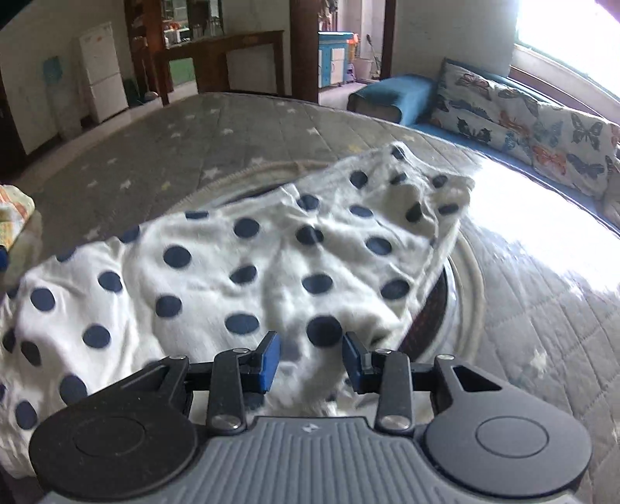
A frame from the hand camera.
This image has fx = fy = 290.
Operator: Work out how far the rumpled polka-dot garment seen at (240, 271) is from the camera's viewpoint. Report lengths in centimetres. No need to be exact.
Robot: 22 cm.
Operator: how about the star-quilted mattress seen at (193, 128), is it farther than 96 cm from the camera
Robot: No.
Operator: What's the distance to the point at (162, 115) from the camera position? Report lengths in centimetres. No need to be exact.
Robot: 52 cm.
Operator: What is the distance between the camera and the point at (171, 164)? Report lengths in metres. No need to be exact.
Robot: 0.35 m.
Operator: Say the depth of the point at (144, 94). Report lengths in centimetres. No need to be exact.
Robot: 300 cm.
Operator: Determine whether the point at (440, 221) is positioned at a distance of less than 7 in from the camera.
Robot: No.
